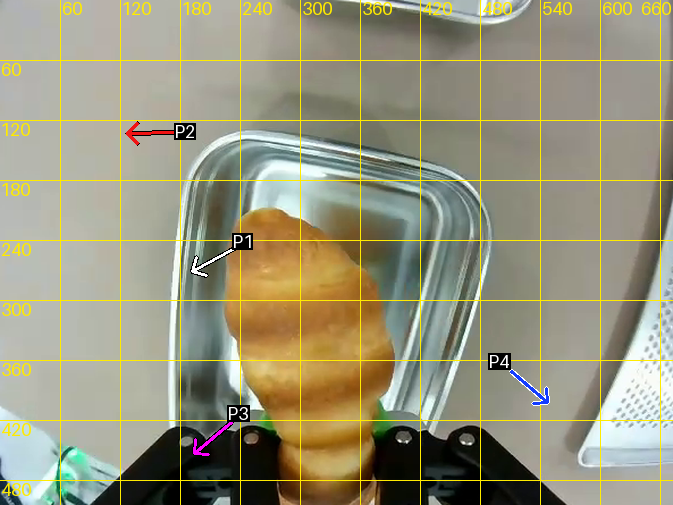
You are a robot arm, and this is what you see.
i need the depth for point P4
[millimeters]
231 millimeters
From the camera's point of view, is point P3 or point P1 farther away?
point P1
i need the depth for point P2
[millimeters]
213 millimeters
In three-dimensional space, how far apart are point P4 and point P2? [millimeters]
308 millimeters
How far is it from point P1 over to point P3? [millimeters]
108 millimeters
